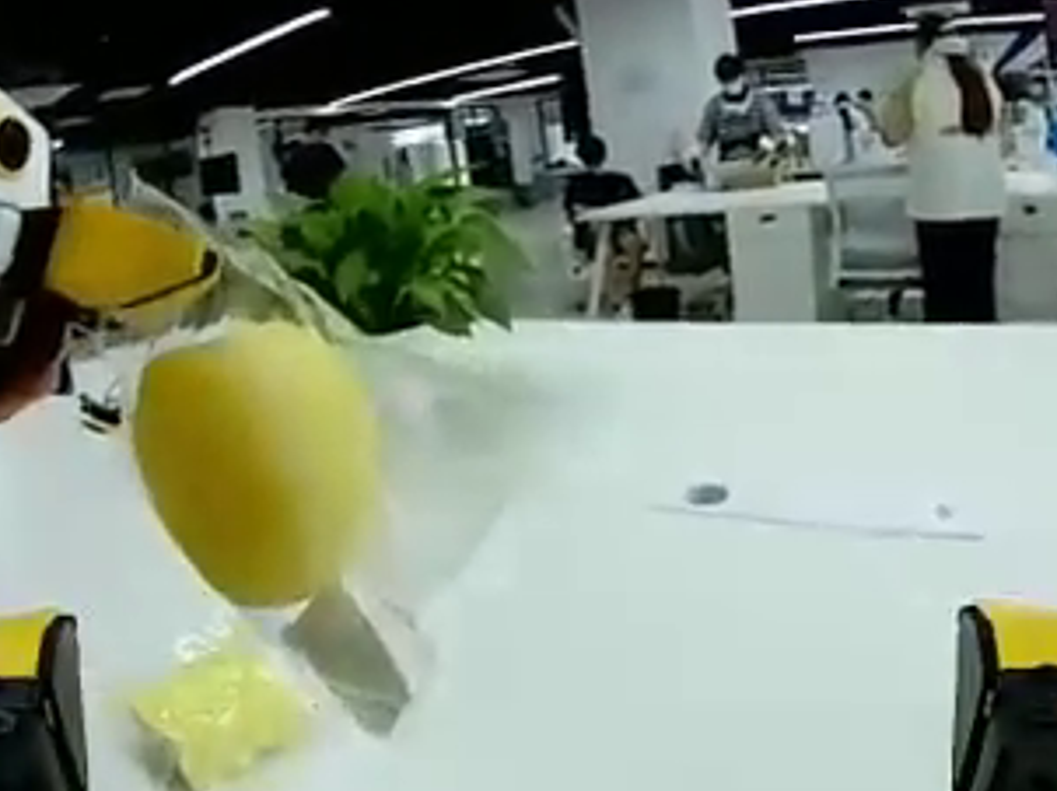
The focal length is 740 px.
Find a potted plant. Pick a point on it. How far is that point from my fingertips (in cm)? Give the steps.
Where the fingertips would meet: at (581, 598), depth ≈ 12.8 cm
Potted plant: at (411, 257), depth ≈ 86.3 cm
Forward = object depth - fingertip depth = 86.3 - 12.8 = 73.5 cm
Right of the fingertips ≈ -13.9 cm
Down from the fingertips ≈ -10.4 cm
Total distance = √(forward² + right² + down²) = √(73.5² + (-13.9)² + (-10.4)²) = 75.5 cm
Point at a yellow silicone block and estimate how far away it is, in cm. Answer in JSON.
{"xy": [215, 715], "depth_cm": 34.7}
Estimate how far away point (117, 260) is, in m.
0.191
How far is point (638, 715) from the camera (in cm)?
37.2
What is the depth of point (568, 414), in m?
0.884
